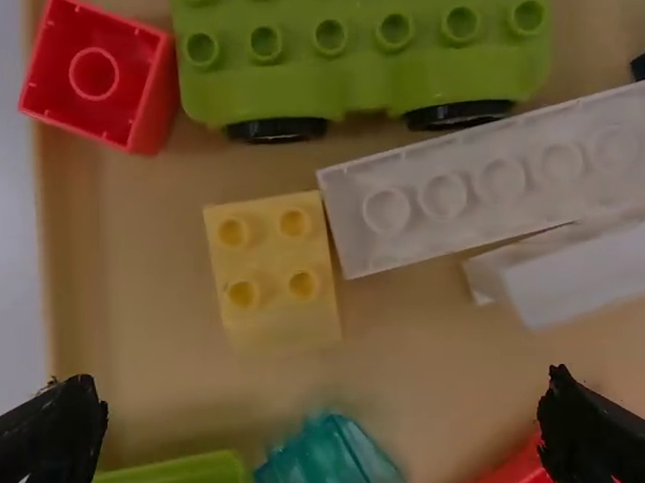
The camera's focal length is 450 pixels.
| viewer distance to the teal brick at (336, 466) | 0.140 metres |
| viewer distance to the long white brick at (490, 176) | 0.127 metres |
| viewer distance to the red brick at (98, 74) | 0.123 metres |
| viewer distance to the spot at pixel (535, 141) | 0.126 metres |
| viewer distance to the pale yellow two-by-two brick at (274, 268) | 0.120 metres |
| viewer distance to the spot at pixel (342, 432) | 0.144 metres |
